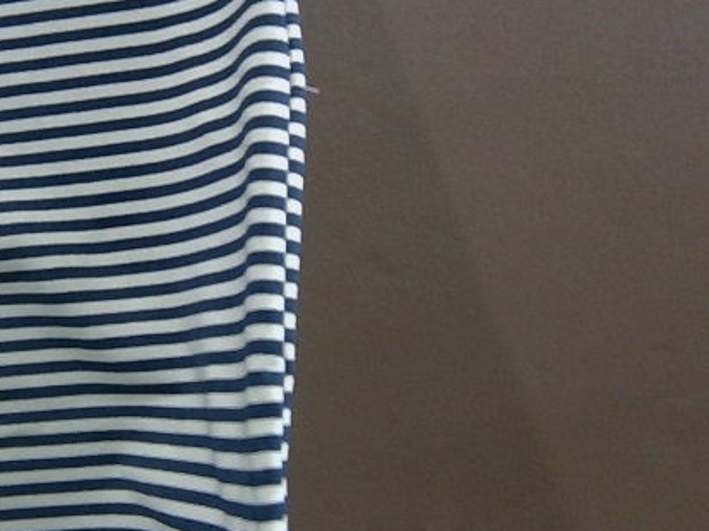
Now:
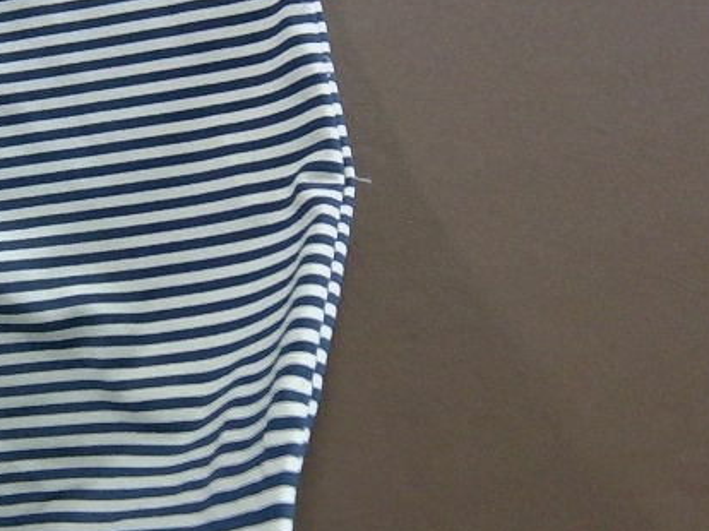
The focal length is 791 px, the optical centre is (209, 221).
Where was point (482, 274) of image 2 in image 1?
[465, 203]
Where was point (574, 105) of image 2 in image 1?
[568, 20]
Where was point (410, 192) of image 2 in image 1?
[389, 113]
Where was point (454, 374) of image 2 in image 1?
[433, 310]
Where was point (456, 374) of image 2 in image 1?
[435, 310]
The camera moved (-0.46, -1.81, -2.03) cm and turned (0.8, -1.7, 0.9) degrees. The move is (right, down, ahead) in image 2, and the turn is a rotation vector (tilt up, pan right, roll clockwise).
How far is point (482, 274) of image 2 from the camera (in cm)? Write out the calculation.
In image 1: (465, 203)
Lens distortion: small
Corrected for the turn = (465, 203) rotated by (-0.8, 1.7, -0.9) degrees = (491, 210)
Shift in y = 210 - 274 = -64 px
Pixels from centre = 210 - 221 = -11 px
Depth = (focal length * move down - pixels from centre * move ahead) / shift = (791 * (-1.81) - (-11) * (-2.03)) / (-64) = (-1431.71 - 22.33) / (-64) = -1454.04 / (-64) = 22.7 cm
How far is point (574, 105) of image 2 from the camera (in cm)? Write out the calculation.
In image 1: (568, 20)
Lens distortion: small
Corrected for the turn = (568, 20) rotated by (-0.8, 1.7, -0.9) degrees = (592, 23)
Shift in y = 23 - 105 = -82 px
Pixels from centre = 23 - 221 = -198 px
Depth = (focal length * move down - pixels from centre * move ahead) / shift = (791 * (-1.81) - (-198) * (-2.03)) / (-82) = (-1431.71 - 401.94) / (-82) = -1833.65 / (-82) = 22.4 cm
